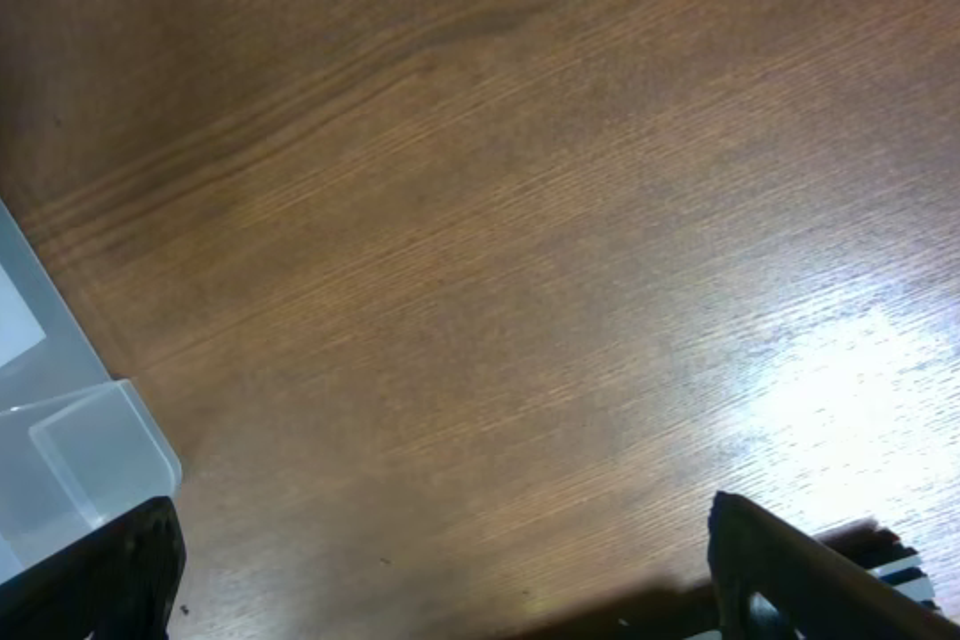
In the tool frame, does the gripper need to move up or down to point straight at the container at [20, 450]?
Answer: down
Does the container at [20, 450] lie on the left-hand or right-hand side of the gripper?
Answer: left
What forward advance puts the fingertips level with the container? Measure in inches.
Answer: 8.1
